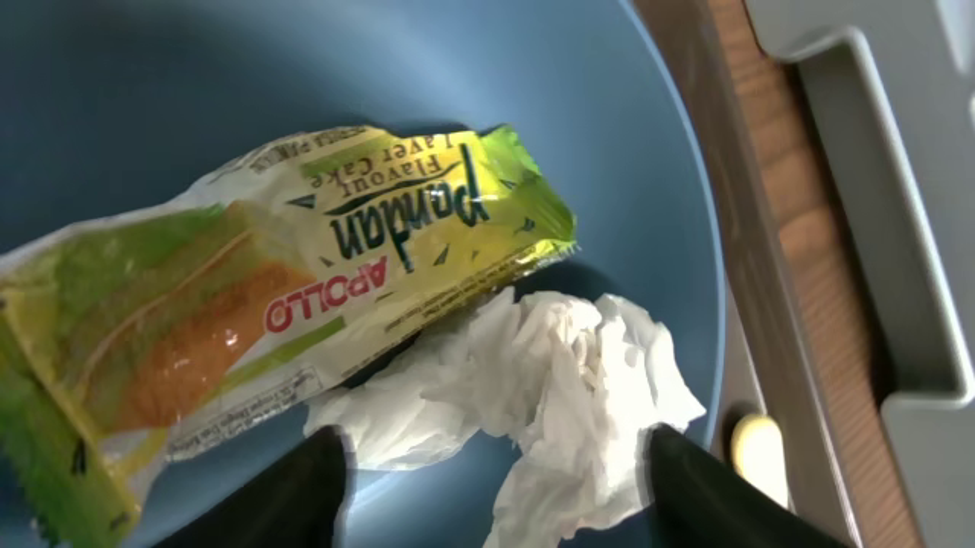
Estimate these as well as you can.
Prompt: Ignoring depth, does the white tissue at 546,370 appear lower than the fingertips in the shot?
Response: no

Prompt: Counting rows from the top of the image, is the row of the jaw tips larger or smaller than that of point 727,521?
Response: smaller

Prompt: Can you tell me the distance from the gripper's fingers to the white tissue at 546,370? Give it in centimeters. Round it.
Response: about 2 cm

